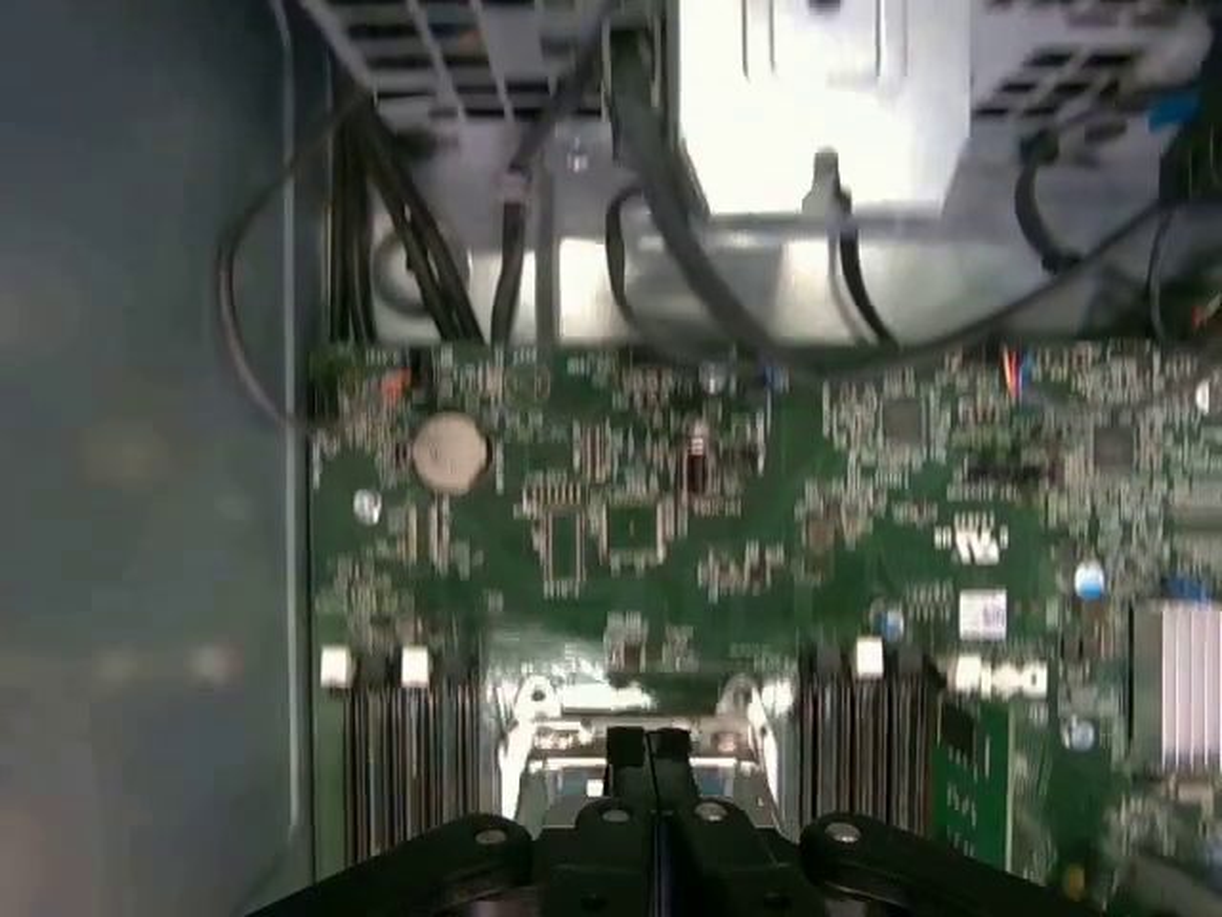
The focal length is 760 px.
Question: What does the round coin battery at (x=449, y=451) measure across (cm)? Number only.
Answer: 2.1

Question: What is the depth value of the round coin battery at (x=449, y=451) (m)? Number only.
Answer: 0.201

